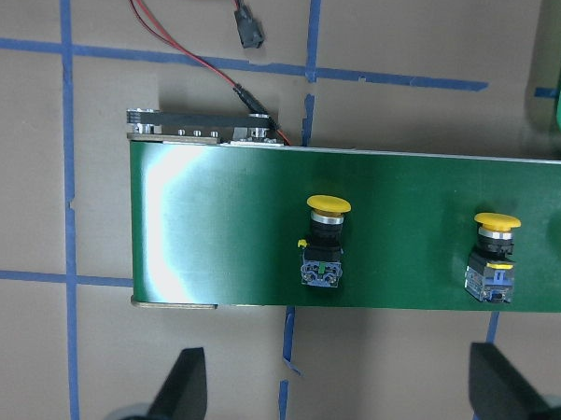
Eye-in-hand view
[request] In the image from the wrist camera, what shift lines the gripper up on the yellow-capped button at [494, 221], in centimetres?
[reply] right: 15.8 cm and up: 1.2 cm
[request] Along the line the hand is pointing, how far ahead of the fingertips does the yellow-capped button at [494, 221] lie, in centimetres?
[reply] 22.8 cm
